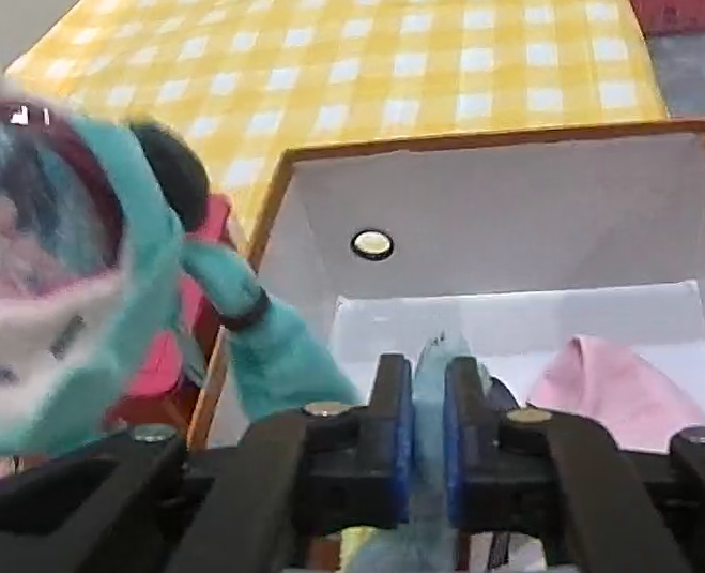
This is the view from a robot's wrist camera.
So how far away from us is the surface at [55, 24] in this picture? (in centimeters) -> 88.9 cm
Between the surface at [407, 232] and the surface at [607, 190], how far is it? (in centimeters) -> 10.5 cm
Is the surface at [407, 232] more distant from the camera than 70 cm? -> Nope
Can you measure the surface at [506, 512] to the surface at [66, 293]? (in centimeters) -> 10.7 cm
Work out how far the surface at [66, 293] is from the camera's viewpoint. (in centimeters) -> 16.8 cm
